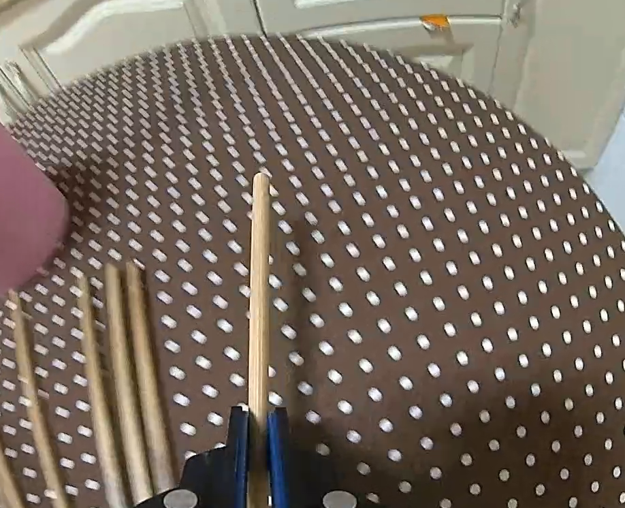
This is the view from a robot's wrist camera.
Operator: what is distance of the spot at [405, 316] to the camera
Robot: 0.160 m
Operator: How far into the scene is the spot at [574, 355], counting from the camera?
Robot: 0.144 m
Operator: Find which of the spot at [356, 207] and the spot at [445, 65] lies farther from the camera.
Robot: the spot at [445, 65]
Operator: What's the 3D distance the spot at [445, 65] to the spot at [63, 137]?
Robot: 0.636 m
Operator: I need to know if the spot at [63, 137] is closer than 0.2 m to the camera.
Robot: nope
